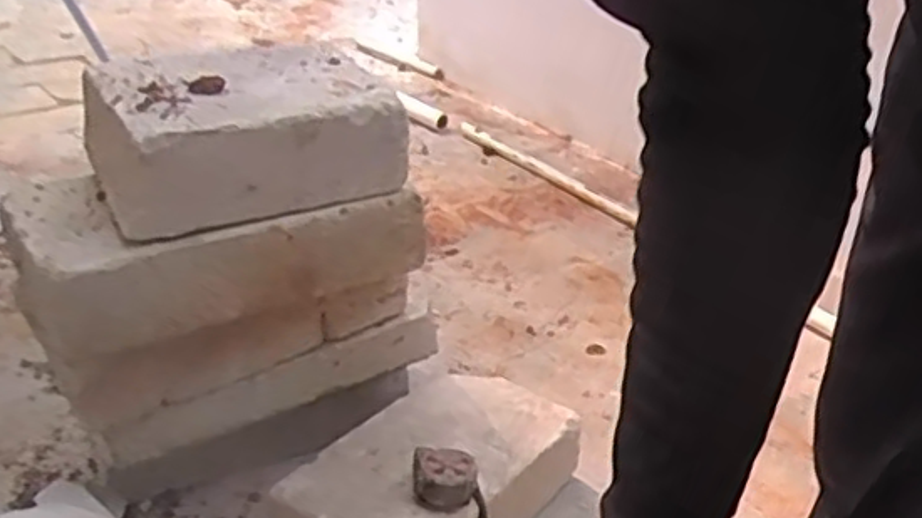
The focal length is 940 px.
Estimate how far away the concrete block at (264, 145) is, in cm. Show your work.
Opposite edges: (85, 155), (405, 117)
Actual size ≈ 32.5 cm
Size in the image = √((405 − 85)² + (155 − 117)²) = 322 px
Depth = focal length × actual size / size in the image = 940 × 32.5 / 322 = 94.9 cm
